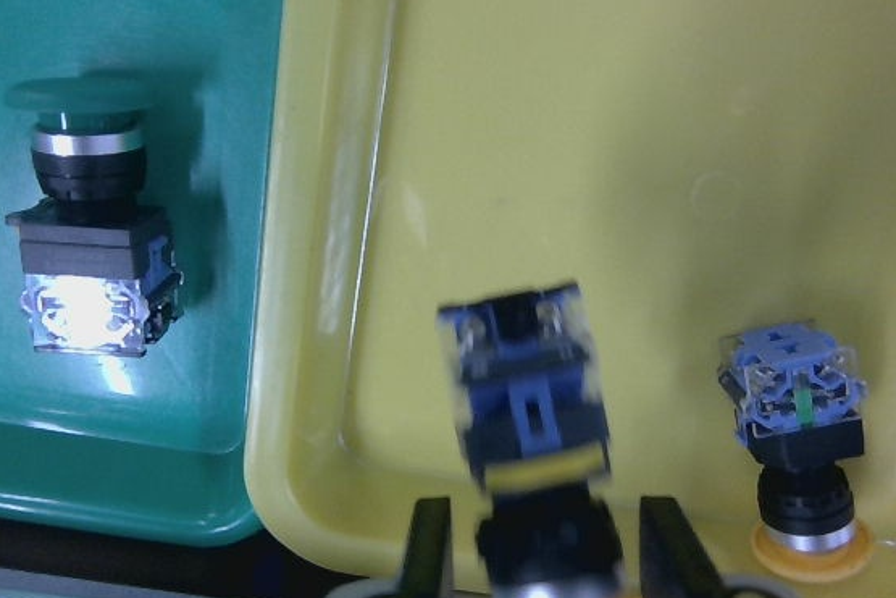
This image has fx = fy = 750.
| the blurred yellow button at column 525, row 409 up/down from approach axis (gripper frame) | up by 2.8 cm |
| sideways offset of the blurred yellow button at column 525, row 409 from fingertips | left by 0.4 cm |
